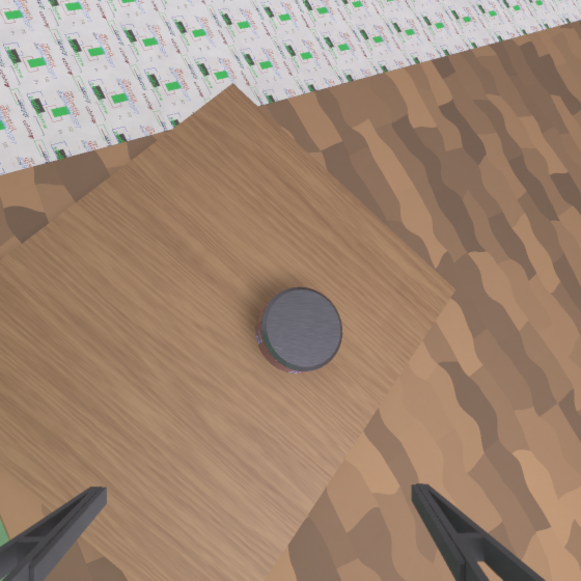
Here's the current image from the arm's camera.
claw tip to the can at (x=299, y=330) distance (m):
0.279
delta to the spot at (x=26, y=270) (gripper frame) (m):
left: 0.233, up: 0.076 and forward: 0.255
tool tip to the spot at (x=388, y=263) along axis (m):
0.371
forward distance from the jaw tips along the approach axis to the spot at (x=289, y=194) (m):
0.358
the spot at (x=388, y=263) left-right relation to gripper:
right
